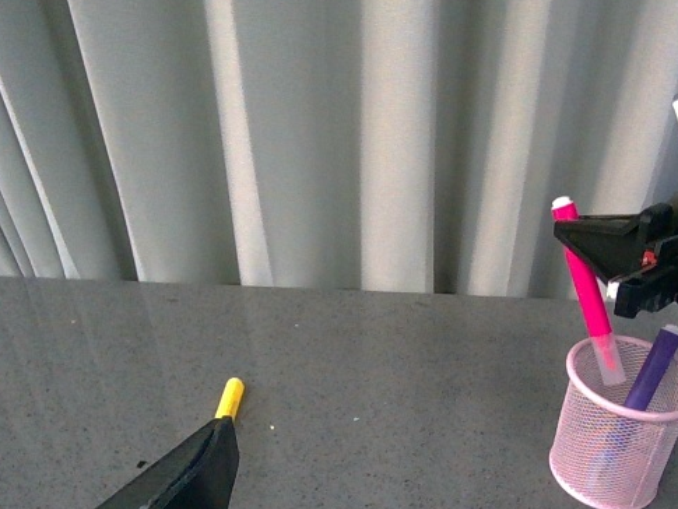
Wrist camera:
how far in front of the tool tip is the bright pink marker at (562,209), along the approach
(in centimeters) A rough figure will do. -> Looks like 25 centimeters.
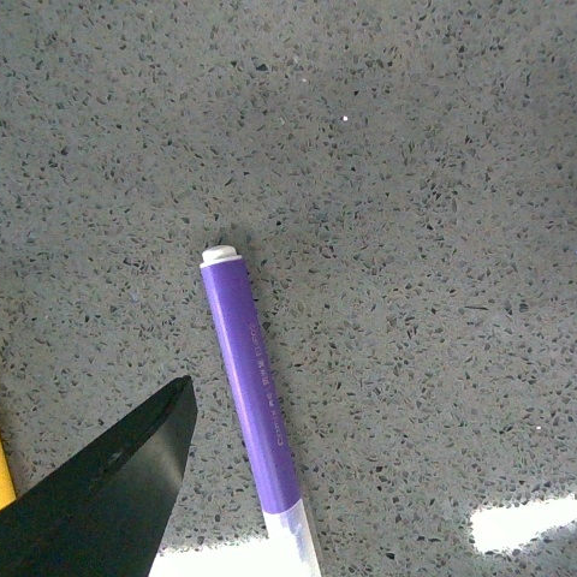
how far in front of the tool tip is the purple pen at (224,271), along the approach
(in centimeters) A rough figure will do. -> Looks like 7 centimeters.
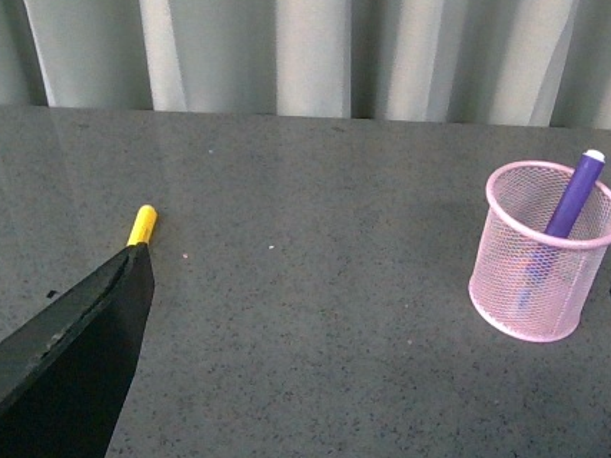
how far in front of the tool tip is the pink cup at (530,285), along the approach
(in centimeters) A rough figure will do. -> Looks like 20 centimeters.
